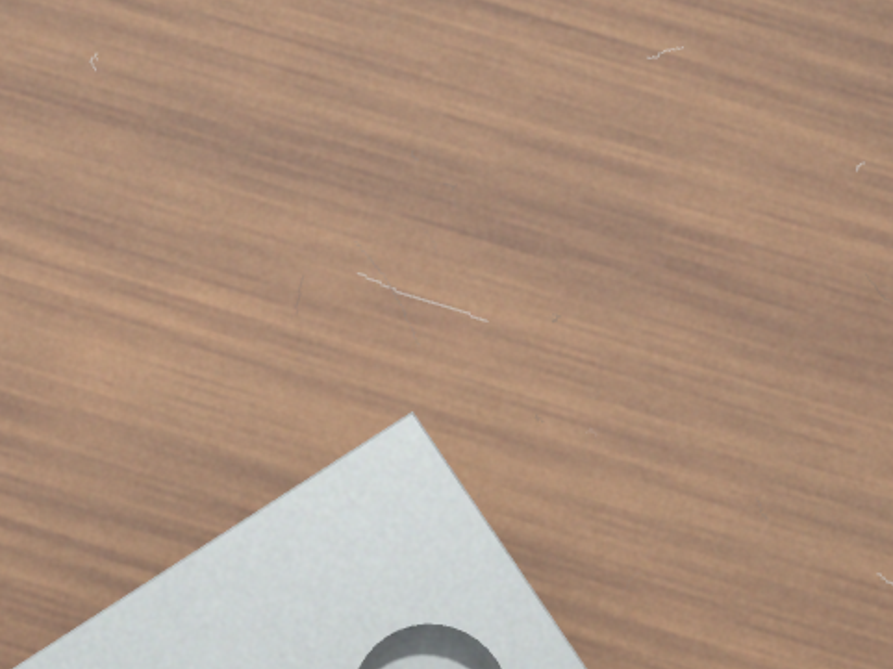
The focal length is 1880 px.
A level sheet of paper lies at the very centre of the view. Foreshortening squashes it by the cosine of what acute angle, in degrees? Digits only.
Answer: 15
